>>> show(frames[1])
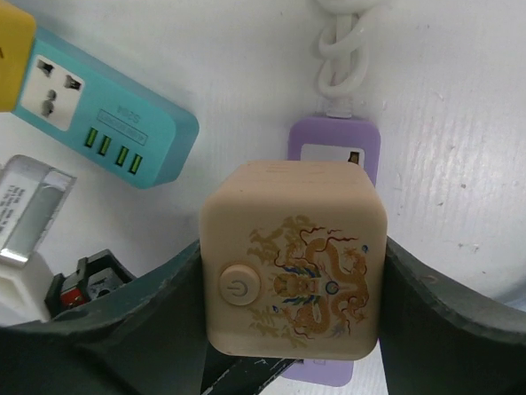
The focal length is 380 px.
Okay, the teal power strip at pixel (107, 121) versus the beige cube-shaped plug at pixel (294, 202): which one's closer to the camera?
The beige cube-shaped plug.
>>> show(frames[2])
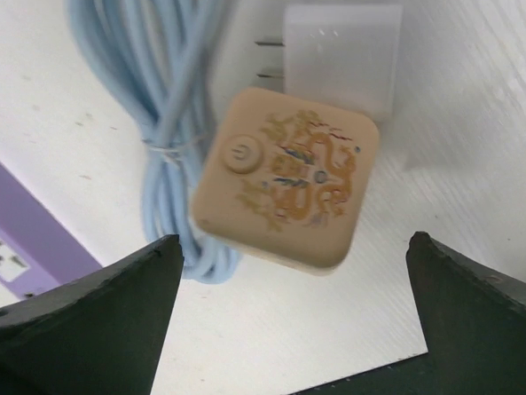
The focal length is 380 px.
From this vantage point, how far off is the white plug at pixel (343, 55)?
Looks like 152 mm.
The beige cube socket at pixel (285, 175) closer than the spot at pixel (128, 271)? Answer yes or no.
No.
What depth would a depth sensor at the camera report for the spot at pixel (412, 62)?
Depth: 160 mm.
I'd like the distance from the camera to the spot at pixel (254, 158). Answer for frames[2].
140 mm.
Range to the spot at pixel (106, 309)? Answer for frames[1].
I'd estimate 82 mm.
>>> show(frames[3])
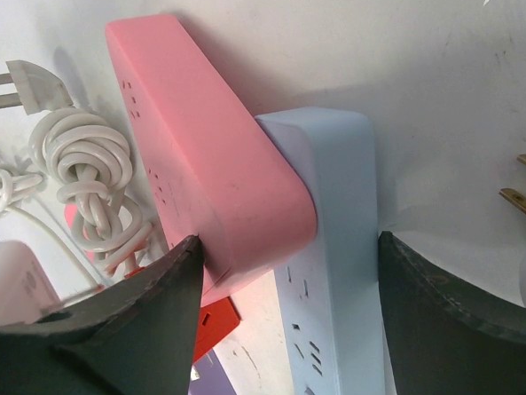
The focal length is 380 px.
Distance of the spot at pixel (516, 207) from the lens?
114 mm or so.
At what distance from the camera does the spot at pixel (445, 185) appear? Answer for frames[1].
220 mm or so.
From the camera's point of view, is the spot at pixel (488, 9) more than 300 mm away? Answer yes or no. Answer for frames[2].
No.
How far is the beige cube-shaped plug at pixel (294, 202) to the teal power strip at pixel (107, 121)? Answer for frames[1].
Estimated: 161 mm.
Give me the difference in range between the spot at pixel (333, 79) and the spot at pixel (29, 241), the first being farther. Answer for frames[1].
The spot at pixel (333, 79) is farther by 61 mm.
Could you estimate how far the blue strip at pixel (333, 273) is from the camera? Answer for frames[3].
Looks like 126 mm.
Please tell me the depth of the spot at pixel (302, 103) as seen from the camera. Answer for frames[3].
Roughly 156 mm from the viewpoint.
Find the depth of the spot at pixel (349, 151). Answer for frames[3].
Its depth is about 117 mm.
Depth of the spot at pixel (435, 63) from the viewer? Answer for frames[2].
It's about 158 mm away.
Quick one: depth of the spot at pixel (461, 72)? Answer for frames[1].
205 mm, roughly.
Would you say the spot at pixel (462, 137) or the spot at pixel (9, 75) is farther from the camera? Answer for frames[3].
I think the spot at pixel (9, 75).
